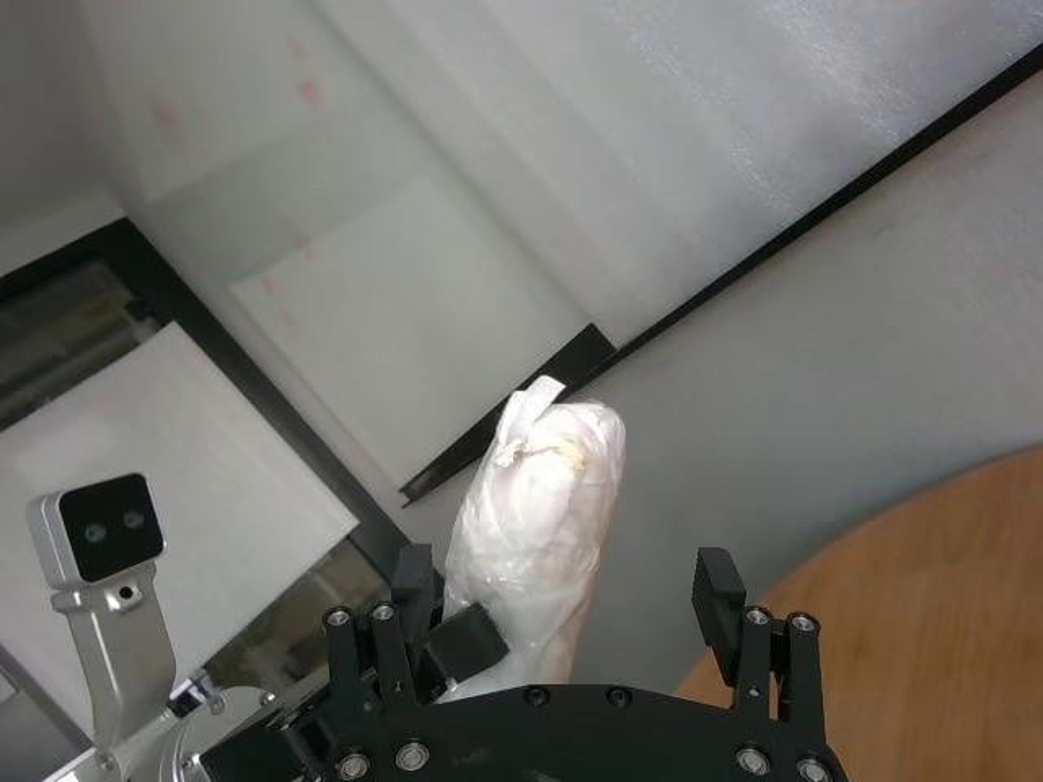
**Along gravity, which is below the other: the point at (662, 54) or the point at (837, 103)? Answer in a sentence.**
Of the point at (662, 54) and the point at (837, 103), the point at (837, 103) is lower.

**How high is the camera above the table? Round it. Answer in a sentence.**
The camera is 30 centimeters above the table.

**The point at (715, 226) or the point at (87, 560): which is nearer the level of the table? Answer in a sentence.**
The one that's lower is the point at (715, 226).

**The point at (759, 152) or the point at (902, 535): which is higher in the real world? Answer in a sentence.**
Of the point at (759, 152) and the point at (902, 535), the point at (759, 152) is higher.

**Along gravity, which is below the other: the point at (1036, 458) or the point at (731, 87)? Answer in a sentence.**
The one that's lower is the point at (1036, 458).

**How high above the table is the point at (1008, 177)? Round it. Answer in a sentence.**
Relative to the table, the height of the point at (1008, 177) is 19 centimeters.

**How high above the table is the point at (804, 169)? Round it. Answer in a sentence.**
Measured up from the table, the point at (804, 169) is at 28 centimeters.

